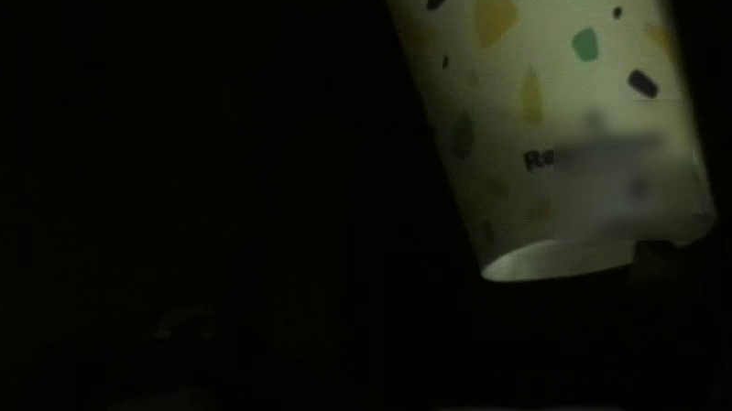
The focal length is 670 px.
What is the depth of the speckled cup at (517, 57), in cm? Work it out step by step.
Actual span: about 6.8 cm
Edges: (414, 78), (670, 26)
Apparent span = sqrt((670 - 414)^2 + (78 - 26)^2) = 261 px
Depth = focal length * actual span / apparent span = 670 * 6.8 / 261 = 17.5 cm
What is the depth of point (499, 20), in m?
0.175
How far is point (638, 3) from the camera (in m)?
0.174
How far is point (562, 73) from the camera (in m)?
0.166
